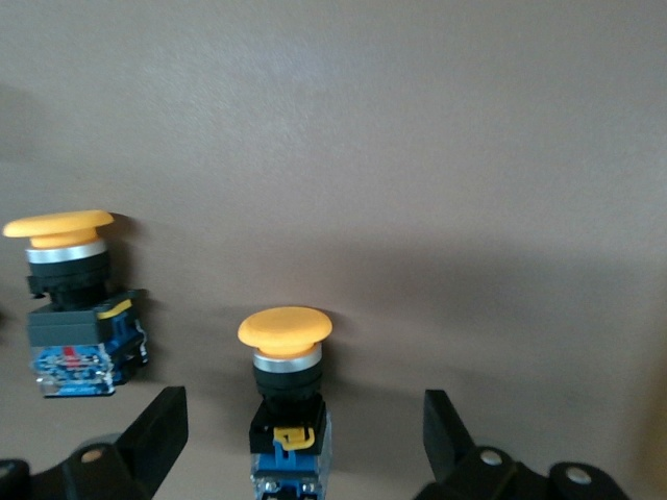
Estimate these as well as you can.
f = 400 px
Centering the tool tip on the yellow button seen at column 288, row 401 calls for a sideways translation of 0.9 centimeters to the left.
